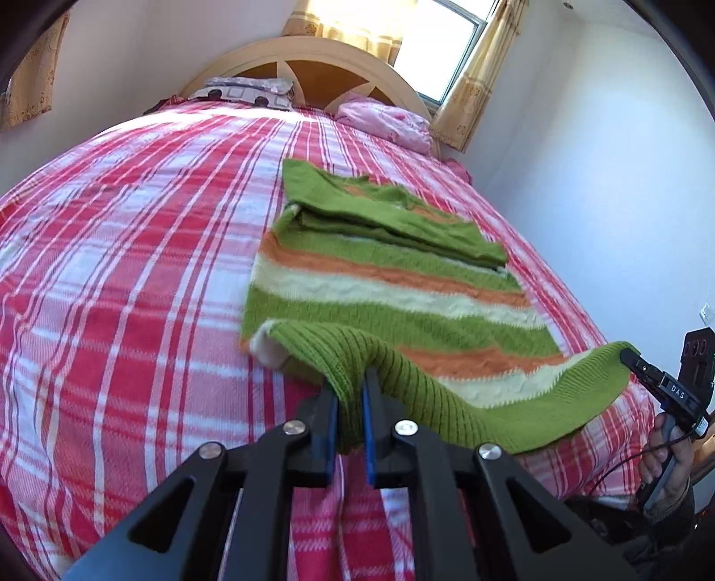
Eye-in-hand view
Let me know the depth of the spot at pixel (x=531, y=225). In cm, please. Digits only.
154.1
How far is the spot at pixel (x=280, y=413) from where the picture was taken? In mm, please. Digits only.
148
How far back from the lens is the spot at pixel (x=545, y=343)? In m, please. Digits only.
0.299
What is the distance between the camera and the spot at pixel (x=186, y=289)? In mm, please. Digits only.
183
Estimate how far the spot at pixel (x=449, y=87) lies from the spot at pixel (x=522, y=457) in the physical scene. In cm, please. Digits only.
209.6
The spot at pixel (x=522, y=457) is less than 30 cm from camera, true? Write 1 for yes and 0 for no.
1
